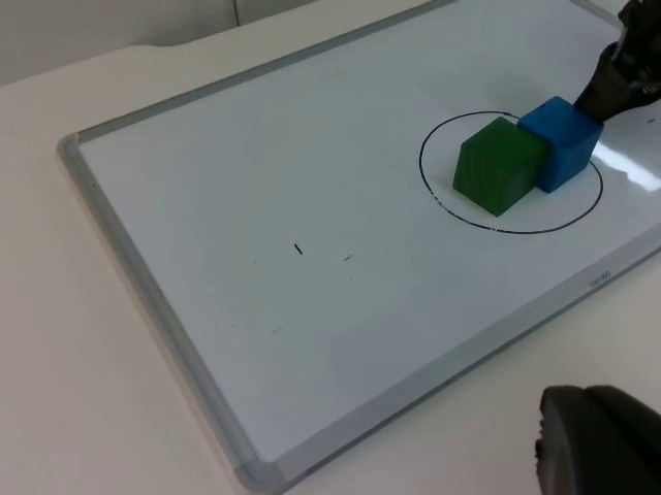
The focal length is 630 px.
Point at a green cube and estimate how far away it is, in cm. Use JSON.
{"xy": [501, 164], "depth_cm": 48.2}
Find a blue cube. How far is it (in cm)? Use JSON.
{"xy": [572, 133], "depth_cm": 50.2}
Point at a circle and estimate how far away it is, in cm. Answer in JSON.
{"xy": [540, 213], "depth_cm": 51.7}
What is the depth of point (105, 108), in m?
0.621
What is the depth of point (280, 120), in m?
0.602
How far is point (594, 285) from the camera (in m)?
0.472
